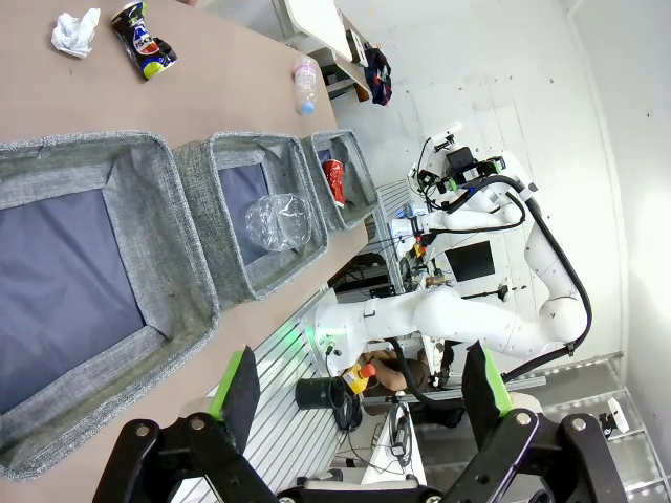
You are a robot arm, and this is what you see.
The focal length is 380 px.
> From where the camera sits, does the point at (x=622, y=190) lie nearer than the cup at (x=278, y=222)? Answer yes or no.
No.
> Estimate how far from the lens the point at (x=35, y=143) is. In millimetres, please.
212 millimetres.
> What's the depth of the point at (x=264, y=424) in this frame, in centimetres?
76.4 centimetres.
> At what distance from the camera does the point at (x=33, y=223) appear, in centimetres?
27.1 centimetres.
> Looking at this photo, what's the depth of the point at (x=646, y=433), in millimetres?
2185 millimetres.
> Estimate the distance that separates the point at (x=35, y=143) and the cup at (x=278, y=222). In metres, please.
0.464 metres.
